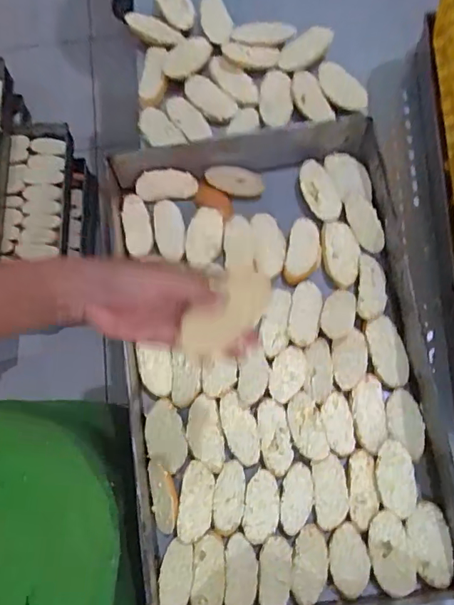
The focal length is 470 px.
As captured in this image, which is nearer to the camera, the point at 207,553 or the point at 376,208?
the point at 207,553

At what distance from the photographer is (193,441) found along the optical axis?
1.844 ft

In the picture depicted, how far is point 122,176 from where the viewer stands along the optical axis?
74.7cm

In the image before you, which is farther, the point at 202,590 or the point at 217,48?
the point at 217,48

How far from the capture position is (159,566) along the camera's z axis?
50.4cm

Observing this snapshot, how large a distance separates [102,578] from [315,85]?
0.72 m

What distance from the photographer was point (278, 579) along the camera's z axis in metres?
0.49

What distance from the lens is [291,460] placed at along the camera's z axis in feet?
1.82

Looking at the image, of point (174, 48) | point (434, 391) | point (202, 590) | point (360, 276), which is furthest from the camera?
point (174, 48)

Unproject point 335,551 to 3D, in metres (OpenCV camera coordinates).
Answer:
(0.131, 0.301, 0.507)

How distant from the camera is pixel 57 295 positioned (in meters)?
0.37

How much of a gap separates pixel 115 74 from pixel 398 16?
1.03 m

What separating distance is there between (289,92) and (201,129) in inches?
5.47

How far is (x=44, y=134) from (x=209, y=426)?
38.39 inches

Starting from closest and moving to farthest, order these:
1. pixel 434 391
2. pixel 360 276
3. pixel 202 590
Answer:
pixel 202 590, pixel 434 391, pixel 360 276

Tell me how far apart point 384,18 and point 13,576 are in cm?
114.2

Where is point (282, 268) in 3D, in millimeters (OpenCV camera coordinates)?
(77, -31, 674)

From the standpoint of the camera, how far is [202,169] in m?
0.73

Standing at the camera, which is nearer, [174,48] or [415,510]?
[415,510]

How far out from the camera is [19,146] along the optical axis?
1.27m

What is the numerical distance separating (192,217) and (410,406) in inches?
15.55

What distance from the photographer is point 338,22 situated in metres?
1.09

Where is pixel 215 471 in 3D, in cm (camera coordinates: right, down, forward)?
(-1.4, 21.7, 55.4)
